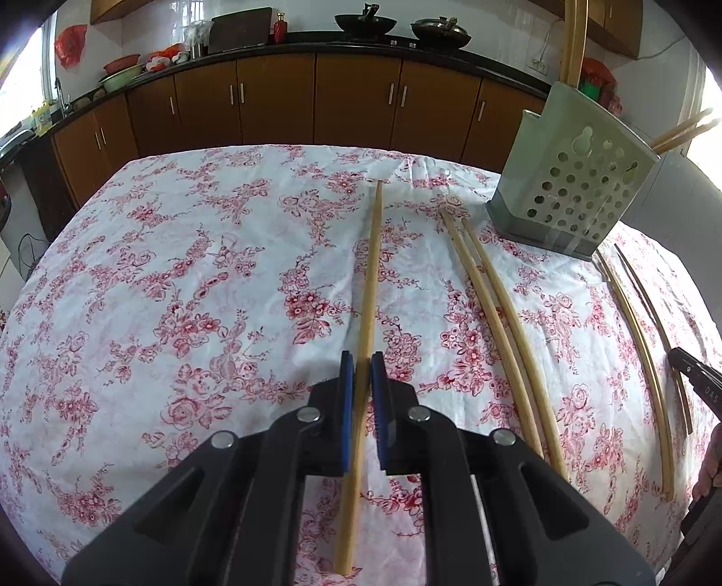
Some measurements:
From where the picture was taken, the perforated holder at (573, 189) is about 6 in away.
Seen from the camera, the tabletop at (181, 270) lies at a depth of 6 in.
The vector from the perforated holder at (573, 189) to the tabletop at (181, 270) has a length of 12 in.
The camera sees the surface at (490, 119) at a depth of 41 in.
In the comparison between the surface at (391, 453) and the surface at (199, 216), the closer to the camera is the surface at (391, 453).
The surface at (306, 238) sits 7 in from the camera.
